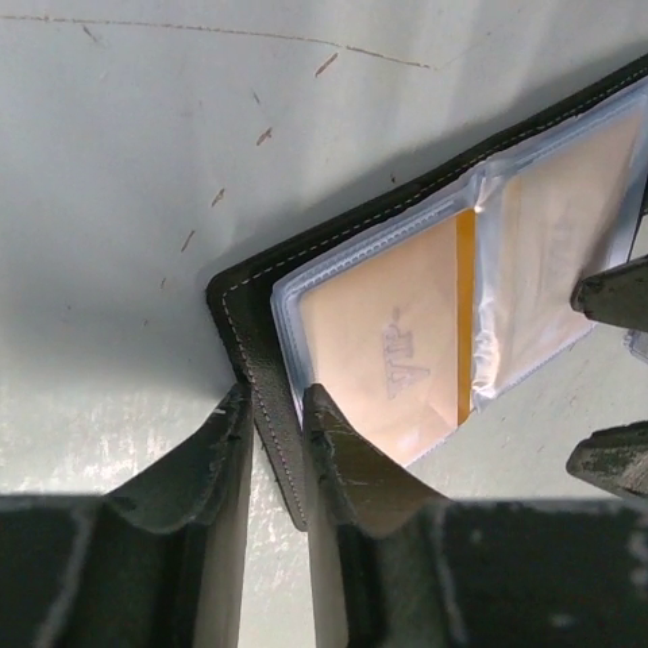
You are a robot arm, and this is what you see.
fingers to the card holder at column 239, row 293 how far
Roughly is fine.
The card holder at column 239, row 293 is 3 cm away.
